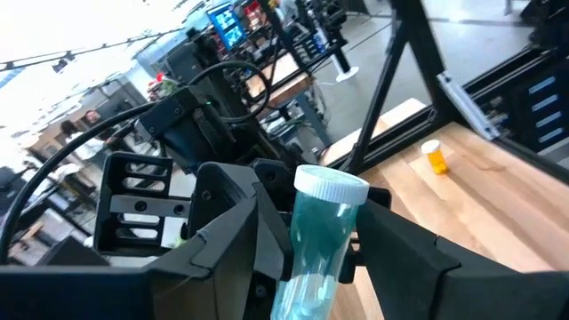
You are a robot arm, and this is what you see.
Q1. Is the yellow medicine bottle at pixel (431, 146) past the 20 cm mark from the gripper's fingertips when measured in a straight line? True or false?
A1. True.

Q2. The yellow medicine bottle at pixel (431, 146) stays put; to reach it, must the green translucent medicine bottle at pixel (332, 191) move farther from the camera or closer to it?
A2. Farther.

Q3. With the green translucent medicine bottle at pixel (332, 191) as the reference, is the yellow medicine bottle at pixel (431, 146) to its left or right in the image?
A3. Right.

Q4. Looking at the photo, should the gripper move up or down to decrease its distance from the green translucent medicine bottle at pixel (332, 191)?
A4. Up.

